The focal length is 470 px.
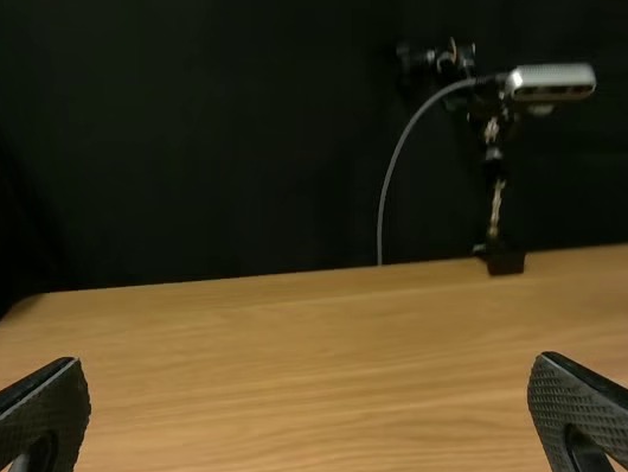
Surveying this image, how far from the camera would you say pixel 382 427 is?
43.6 cm

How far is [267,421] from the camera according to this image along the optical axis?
17.61 inches

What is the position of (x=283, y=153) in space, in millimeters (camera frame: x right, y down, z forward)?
(-45, -122, 679)

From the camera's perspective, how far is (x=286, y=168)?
2.267 ft

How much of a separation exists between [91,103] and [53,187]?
0.147 meters

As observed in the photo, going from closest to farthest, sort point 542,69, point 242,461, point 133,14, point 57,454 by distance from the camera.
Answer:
point 57,454
point 242,461
point 542,69
point 133,14

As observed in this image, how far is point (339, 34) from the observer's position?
611 millimetres

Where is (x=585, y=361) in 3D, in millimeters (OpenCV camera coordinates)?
(280, 129, 489)

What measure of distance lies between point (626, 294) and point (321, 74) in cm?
47.7

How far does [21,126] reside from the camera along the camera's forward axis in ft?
2.059

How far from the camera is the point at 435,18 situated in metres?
0.628

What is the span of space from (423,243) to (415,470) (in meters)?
0.416

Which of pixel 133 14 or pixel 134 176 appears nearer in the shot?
pixel 133 14

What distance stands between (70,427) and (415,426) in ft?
1.338

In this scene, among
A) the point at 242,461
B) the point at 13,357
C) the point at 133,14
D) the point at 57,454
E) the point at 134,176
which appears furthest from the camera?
the point at 134,176

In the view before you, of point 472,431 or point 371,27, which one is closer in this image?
point 472,431

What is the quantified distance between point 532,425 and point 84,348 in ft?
1.596

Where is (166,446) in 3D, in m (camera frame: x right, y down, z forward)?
(-0.136, 0.193, 0.429)

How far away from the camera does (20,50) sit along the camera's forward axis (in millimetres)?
581

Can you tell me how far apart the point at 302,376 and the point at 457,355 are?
16.8 centimetres

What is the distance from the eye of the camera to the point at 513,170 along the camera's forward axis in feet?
2.440

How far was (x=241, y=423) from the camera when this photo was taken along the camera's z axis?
446 mm

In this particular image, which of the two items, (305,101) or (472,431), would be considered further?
(305,101)
